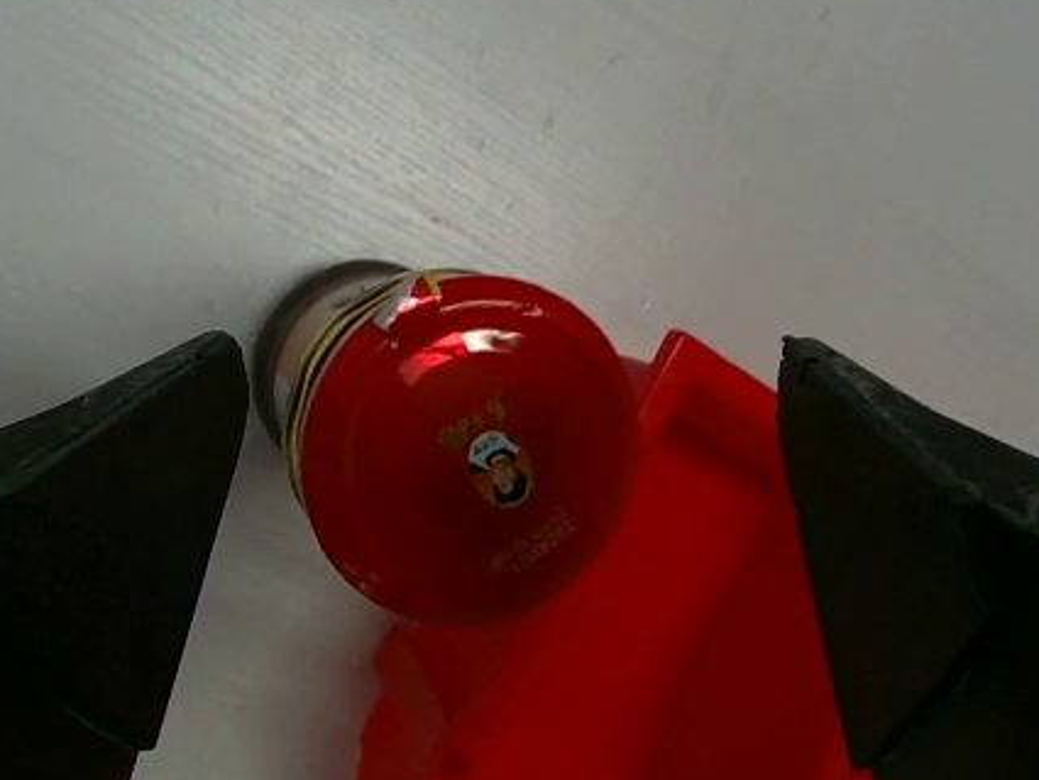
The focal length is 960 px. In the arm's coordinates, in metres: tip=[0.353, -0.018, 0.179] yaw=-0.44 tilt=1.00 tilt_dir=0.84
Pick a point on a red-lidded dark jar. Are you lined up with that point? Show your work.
Red-lidded dark jar: at (465, 448)
Where the gripper would land if lowered vertically: (452, 348)
Gap right in the image ≈ 0.003 m
Gap up in the image ≈ -0.018 m
Image right, in the arm's axes = (cos(yaw), sin(yaw)) = (cos(-0.44), sin(-0.44)) = (0.905, -0.426)
Image up, in the arm's axes = (-sin(yaw), cos(yaw)) = (0.426, 0.905)
Move = gap right * image right + gap up * image up = 0.003 * (0.905, -0.426) + (-0.018) * (0.426, 0.905) = (-0.005, -0.018) m
Goal = tip + move = (0.353, -0.018) + (-0.005, -0.018) = (0.348, -0.036) m
Length of the move = sqrt((-0.005)^2 + (-0.018)^2) = 0.019 m
Lined up (within 0.02 m)? 0.019 < 0.02, so yes
